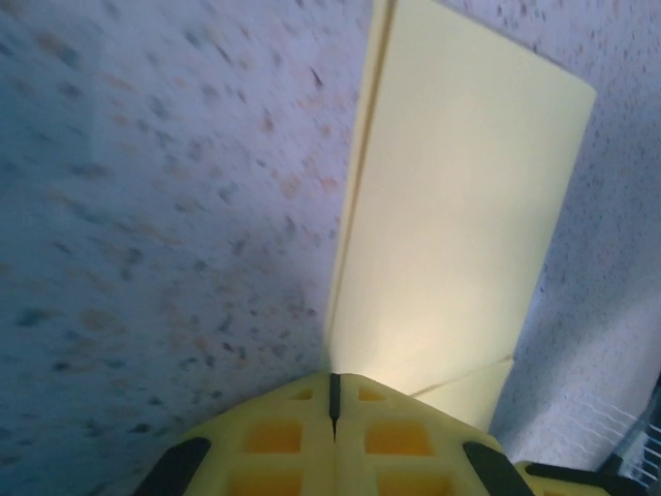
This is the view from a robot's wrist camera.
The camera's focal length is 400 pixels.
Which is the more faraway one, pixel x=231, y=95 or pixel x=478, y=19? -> pixel x=478, y=19
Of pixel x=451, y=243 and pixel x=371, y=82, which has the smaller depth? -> pixel x=371, y=82
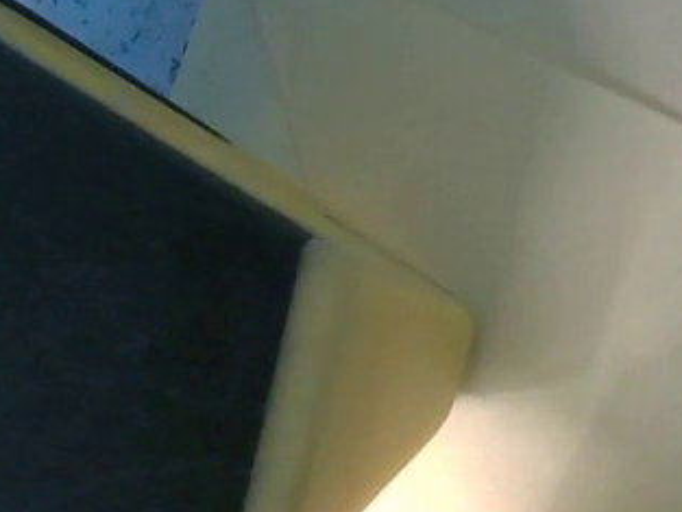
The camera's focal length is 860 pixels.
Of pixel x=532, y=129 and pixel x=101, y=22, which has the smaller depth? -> pixel x=532, y=129
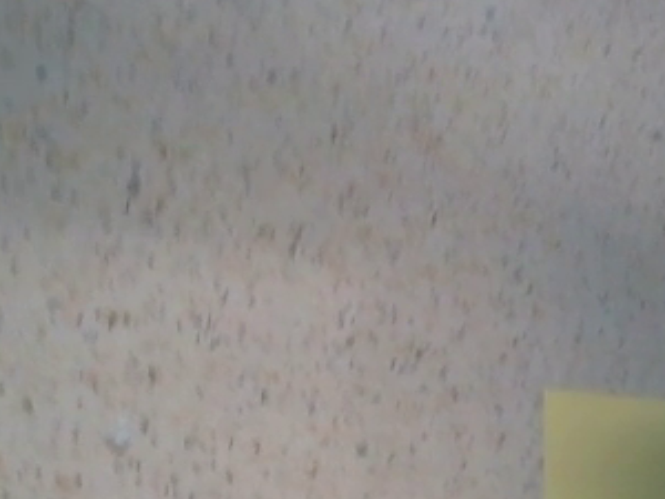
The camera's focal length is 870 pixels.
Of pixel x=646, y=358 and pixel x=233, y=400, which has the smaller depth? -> pixel x=233, y=400
